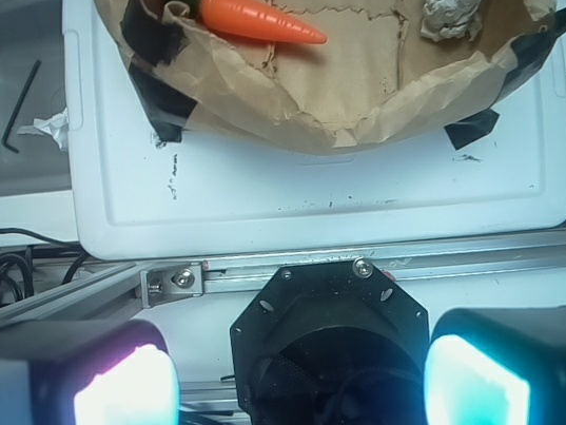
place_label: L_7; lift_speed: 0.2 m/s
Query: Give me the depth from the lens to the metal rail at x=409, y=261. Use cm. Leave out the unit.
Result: 28.1
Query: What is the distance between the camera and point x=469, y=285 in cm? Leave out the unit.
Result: 28.2
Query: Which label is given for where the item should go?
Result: The item should go to the place labelled L_7.
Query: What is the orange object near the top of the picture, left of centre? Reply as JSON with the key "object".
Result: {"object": "carrot"}
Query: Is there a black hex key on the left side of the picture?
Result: Yes, there is.
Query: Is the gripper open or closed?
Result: Open.
